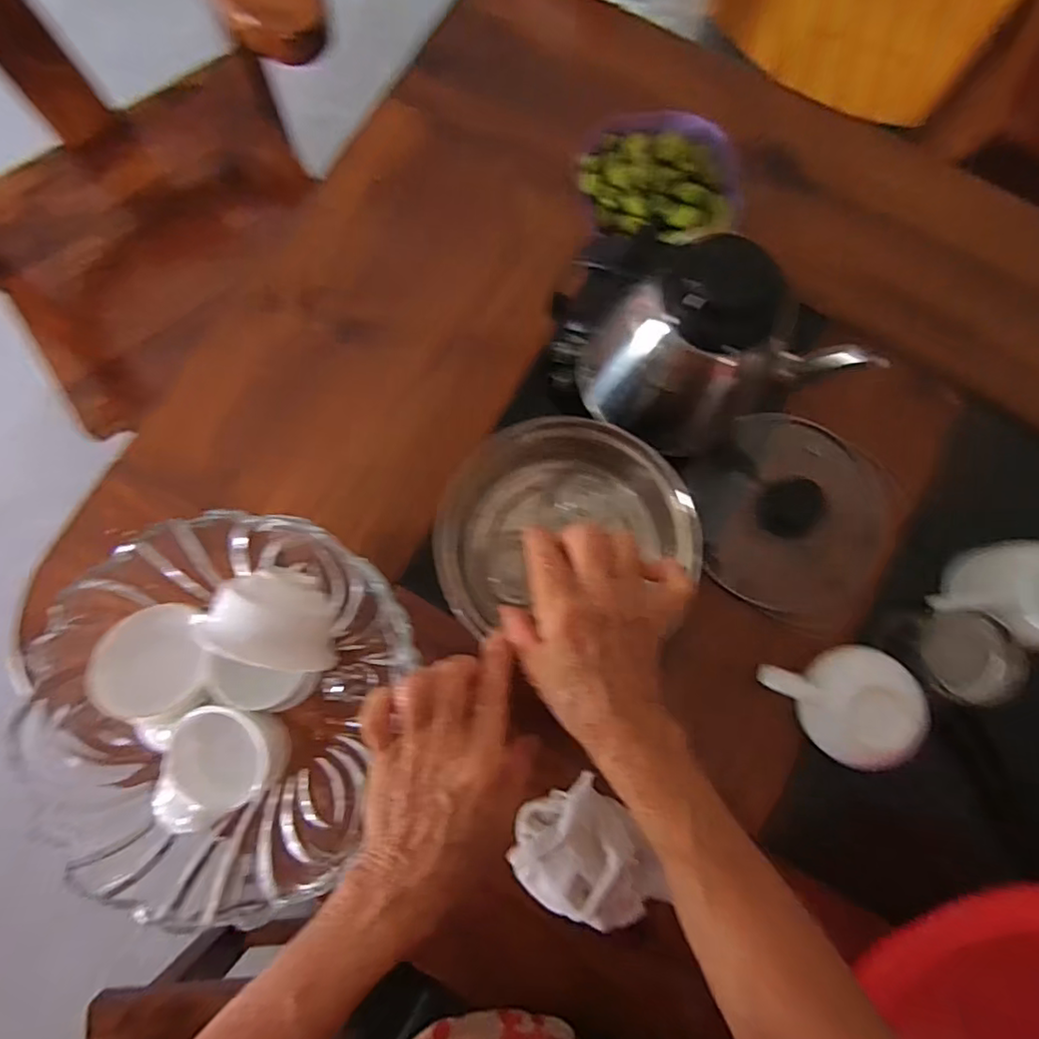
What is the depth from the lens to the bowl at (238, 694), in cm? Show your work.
Edge pixels: (219, 509), (217, 927)
True size parallel to the image plane ~ 27.7 cm
Size in the image = sqrt((219 - 217)**2 + (927 - 509)**2) = 418 px
Focal length ~ 620 px
Distance = focal length * true size / size in the image = 620 * 27.7 / 418 = 41.1 cm
